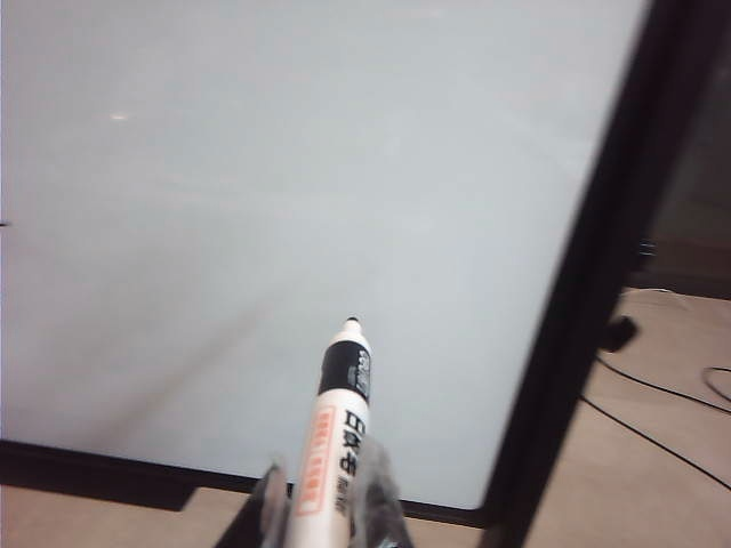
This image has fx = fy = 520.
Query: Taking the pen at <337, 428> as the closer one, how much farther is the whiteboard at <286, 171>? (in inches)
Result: Depth difference is 7.6 inches.
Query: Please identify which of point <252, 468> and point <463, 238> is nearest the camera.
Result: Pretty sure it's point <463, 238>.
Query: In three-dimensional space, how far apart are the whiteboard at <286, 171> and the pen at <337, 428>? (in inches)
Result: Straight line: 8.5 inches.
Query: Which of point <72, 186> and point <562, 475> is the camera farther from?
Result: point <562, 475>
